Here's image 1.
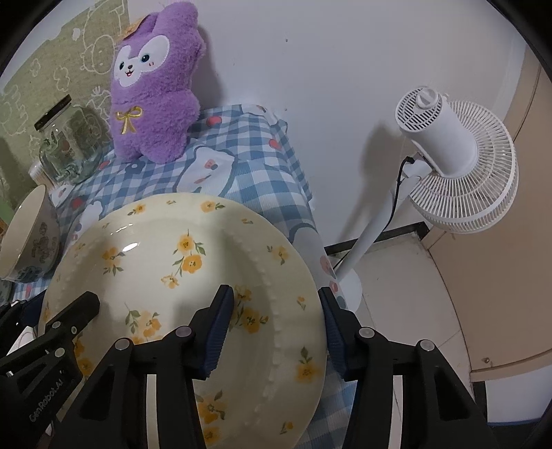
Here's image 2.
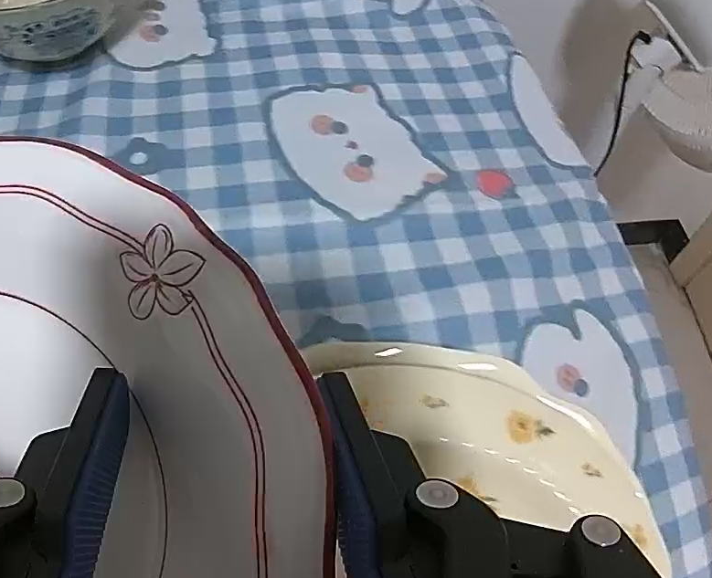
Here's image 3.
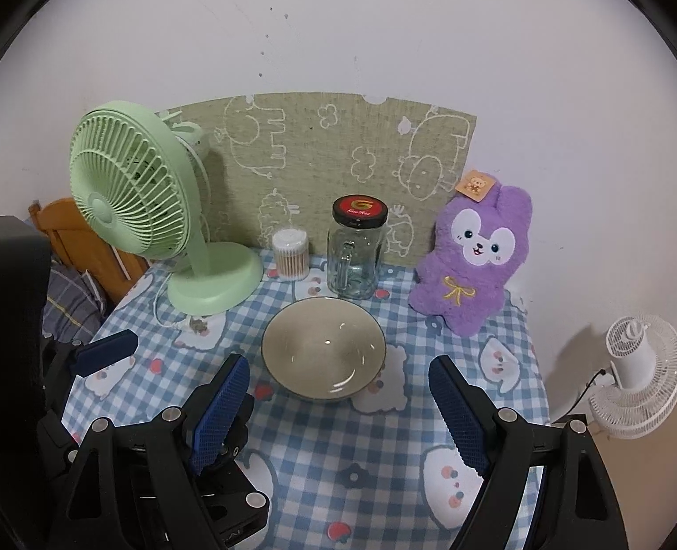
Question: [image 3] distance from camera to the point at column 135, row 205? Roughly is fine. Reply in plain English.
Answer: Relative to the camera, the point at column 135, row 205 sits at a depth of 20 cm.

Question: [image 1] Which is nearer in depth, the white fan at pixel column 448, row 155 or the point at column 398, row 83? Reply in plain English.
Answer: Between the white fan at pixel column 448, row 155 and the point at column 398, row 83, the one closer to the camera is the white fan at pixel column 448, row 155.

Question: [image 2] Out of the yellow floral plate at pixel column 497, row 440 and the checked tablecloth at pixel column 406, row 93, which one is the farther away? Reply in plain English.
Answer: When the yellow floral plate at pixel column 497, row 440 and the checked tablecloth at pixel column 406, row 93 are compared by camera distance, the farther is the checked tablecloth.

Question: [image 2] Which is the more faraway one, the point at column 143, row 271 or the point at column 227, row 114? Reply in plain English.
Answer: Of the point at column 143, row 271 and the point at column 227, row 114, the one with the larger depth is the point at column 227, row 114.

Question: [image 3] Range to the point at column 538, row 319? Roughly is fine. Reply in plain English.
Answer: The camera sees the point at column 538, row 319 at a depth of 47 cm.

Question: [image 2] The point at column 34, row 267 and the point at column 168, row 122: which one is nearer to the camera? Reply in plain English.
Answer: Looking at the point at column 34, row 267 and the point at column 168, row 122, what sits nearer the lens is the point at column 34, row 267.

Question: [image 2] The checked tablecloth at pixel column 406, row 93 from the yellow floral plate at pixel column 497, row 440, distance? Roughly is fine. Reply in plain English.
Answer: Going straight from the checked tablecloth at pixel column 406, row 93 to the yellow floral plate at pixel column 497, row 440 covers 22 cm.

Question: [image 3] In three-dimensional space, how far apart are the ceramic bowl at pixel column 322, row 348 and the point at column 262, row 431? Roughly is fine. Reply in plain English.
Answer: Measured point to point, the ceramic bowl at pixel column 322, row 348 and the point at column 262, row 431 are 12 cm apart.

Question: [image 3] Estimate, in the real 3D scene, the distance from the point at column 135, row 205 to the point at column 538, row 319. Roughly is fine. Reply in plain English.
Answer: The actual distance between the point at column 135, row 205 and the point at column 538, row 319 is close to 70 cm.

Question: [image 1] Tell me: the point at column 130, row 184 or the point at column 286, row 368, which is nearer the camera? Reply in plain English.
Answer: Of the point at column 130, row 184 and the point at column 286, row 368, the one in front from the camera's view is the point at column 286, row 368.

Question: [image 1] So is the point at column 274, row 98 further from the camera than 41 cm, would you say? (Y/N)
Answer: N

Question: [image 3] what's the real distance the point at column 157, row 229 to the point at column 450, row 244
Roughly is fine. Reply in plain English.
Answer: The point at column 157, row 229 and the point at column 450, row 244 sit about 35 cm from each other.

